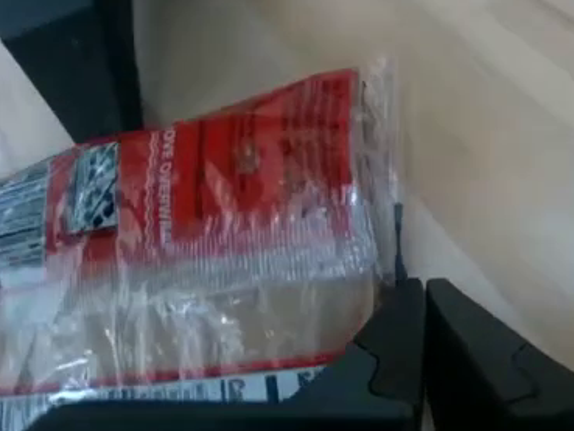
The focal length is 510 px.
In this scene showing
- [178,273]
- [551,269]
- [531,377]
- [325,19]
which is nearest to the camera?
[531,377]

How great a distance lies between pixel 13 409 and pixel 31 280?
1.11 inches

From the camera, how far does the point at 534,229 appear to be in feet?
0.311

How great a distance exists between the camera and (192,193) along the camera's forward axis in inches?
4.59

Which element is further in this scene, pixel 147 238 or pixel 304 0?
pixel 304 0

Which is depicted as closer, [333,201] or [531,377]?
[531,377]

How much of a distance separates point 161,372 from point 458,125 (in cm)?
8.3

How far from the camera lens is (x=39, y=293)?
12.7 cm

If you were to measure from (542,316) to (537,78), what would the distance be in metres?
0.051

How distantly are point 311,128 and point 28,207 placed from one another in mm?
74

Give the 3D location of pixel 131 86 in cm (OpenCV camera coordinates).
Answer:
(-4.2, -3.6, 15.0)

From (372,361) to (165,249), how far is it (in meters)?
0.063

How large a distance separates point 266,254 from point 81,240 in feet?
0.153

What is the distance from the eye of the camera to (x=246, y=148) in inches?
4.47

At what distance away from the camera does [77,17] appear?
143 mm

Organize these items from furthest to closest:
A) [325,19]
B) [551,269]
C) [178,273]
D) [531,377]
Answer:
[325,19], [178,273], [551,269], [531,377]

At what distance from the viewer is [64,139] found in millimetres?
179

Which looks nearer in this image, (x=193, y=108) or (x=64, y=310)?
(x=64, y=310)

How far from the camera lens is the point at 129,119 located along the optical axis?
0.487 feet

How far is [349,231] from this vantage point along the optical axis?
101mm

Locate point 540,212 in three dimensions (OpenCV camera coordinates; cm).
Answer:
(5.1, -0.1, 9.5)

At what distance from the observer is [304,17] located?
141 mm

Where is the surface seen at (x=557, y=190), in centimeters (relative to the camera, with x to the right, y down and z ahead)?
(5.4, -0.5, 9.4)
